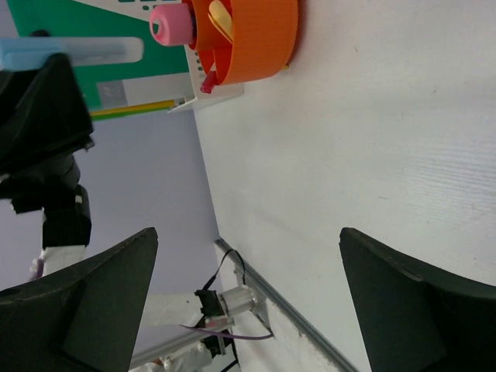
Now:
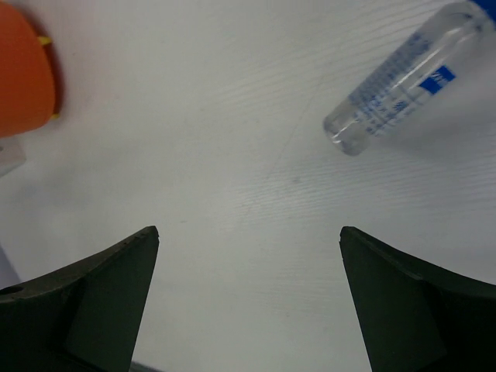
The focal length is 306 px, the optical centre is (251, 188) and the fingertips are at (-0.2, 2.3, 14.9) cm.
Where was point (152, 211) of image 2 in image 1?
[349, 179]
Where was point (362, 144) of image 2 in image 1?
out of view
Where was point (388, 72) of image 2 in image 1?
out of view
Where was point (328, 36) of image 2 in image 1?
out of view
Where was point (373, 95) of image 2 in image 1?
out of view
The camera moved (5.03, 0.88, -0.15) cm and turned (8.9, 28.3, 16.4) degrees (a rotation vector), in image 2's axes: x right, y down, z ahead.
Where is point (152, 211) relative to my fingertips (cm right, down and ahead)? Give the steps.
In image 1: (349, 179)
Lens distortion: small
Corrected for the turn = (349, 179) rotated by (-8.9, -28.3, -16.4) degrees = (196, 222)
Disparity in x = 196 - 152 = 44 px
Pixels from centre = 196 - 251 = -55 px
Depth = (focal length × move right - pixels from centre × move ahead) / disparity = (306 × 5.03 - (-55) × (-0.15)) / 44 = (1539.18 - 8.25) / 44 = 1530.93 / 44 = 34.8 cm
Right of the camera ≈ -11.4 cm
Down from the camera ≈ 2.7 cm
From the fingertips = (right, down, depth) - fingertips = (-11.4, 2.7, 34.8) - (-0.2, 2.3, 14.9) = (-11.2, 0.4, 19.9) cm
Between the fingers? no
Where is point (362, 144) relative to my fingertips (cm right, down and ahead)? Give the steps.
In image 1: out of view, so can't triangulate
Estimated depth ≈ 18.7 cm
Right of the camera = (x - centre x) × depth / focal length = (362 - 251) × 18.7 / 306 = 6.8 cm
Down from the camera = (y - centre y) × depth / focal length = (144 - 188) × 18.7 / 306 = -2.7 cm
From the fingertips = (right, down, depth) - fingertips = (6.8, -2.7, 18.7) - (-0.2, 2.3, 14.9) = (7.0, -5.0, 3.8) cm
Between the fingers? no
